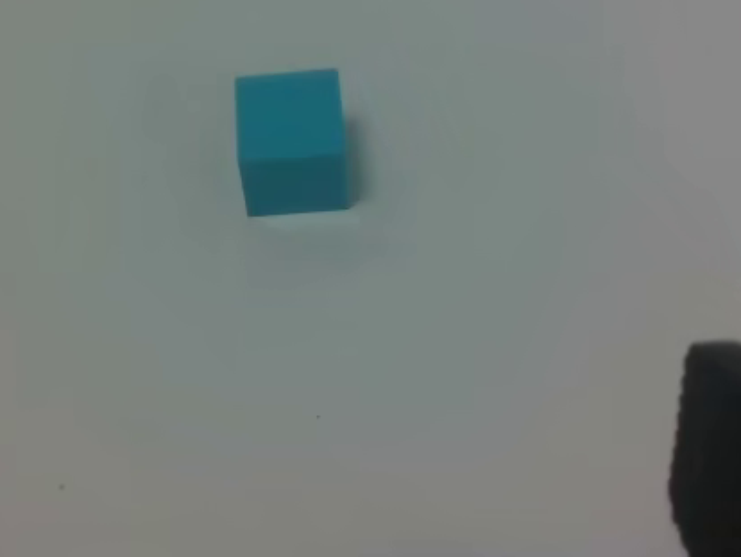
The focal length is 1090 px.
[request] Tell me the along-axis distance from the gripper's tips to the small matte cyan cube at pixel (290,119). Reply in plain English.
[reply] For the fingertips to be even with the small matte cyan cube at pixel (290,119), the arm must advance 28.4 centimeters.
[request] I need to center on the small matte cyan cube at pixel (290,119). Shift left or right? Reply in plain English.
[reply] To center on the small matte cyan cube at pixel (290,119), the arm must translate right.
